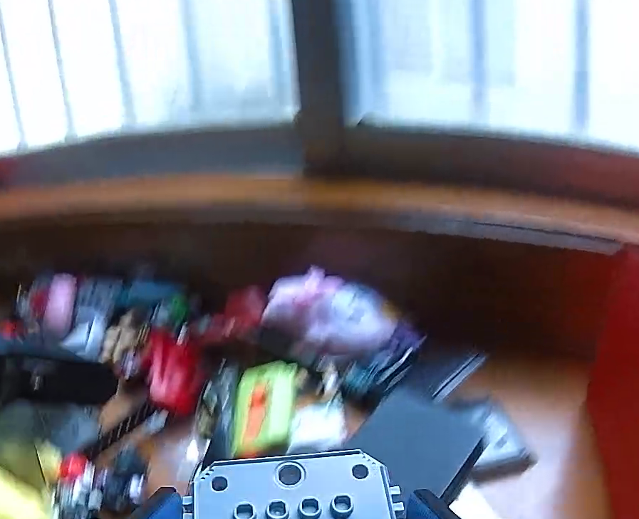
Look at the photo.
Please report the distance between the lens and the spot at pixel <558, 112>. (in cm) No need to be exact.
Around 55 cm.

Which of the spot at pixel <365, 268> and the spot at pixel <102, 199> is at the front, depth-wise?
The spot at pixel <365, 268>.

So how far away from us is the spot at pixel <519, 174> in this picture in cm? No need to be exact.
Around 45 cm.

